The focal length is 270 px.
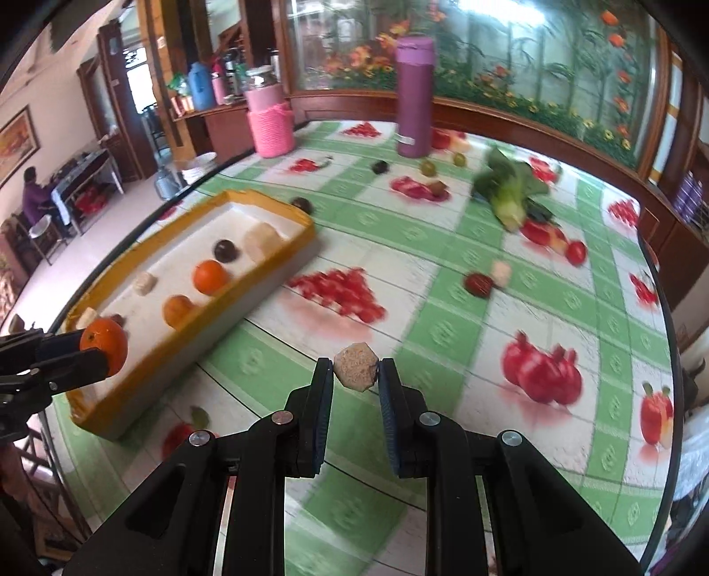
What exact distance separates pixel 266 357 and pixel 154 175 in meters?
3.853

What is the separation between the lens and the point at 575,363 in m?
0.179

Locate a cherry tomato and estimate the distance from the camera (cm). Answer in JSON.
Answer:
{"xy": [576, 251], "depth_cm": 24.2}

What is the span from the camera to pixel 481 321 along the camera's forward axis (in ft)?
0.708

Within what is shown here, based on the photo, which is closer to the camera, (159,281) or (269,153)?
(159,281)

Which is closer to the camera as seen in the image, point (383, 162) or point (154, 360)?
point (154, 360)

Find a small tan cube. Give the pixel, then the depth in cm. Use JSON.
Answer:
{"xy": [355, 371], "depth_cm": 11.9}

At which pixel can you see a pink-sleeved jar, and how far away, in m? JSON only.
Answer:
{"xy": [268, 118], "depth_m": 0.395}

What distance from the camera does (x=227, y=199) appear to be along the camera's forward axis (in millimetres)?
336

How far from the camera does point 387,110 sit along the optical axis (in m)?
1.027

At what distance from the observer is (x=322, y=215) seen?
0.320 meters

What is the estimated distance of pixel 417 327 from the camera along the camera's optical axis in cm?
21.6

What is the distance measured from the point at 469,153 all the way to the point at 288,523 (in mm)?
574

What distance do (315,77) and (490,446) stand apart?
61.51 inches

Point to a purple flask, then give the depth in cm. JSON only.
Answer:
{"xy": [414, 95], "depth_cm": 33.6}

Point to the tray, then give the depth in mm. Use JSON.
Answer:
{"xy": [283, 212], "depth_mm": 270}

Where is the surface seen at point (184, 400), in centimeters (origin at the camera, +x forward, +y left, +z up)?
(18.0, 13.8, -8.6)

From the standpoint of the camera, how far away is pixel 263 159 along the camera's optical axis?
466 mm

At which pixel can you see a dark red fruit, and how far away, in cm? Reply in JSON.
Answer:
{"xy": [477, 283], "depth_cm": 22.2}

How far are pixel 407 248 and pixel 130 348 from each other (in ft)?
1.029

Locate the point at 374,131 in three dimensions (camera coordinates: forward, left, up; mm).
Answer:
(509, -48, 352)

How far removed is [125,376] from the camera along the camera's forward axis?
14.0cm

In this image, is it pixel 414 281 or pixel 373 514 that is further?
pixel 414 281
